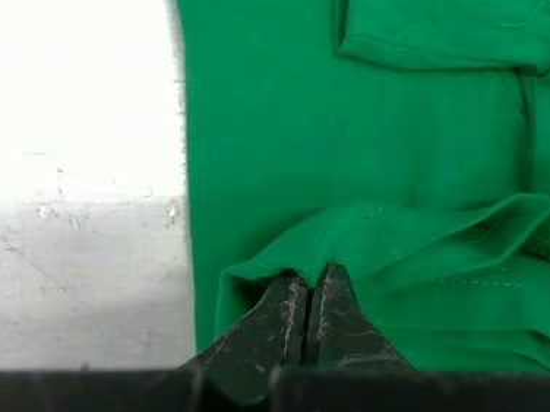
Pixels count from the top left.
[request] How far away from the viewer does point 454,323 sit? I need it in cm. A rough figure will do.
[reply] Around 17 centimeters.
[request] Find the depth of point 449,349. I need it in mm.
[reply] Estimated at 176 millimeters.
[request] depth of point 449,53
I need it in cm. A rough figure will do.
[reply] 18 centimeters.
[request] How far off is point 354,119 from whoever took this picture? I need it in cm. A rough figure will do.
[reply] Maybe 18 centimeters.
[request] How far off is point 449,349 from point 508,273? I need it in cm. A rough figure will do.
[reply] I get 3 centimeters.
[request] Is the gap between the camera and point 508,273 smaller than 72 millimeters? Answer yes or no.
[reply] No.
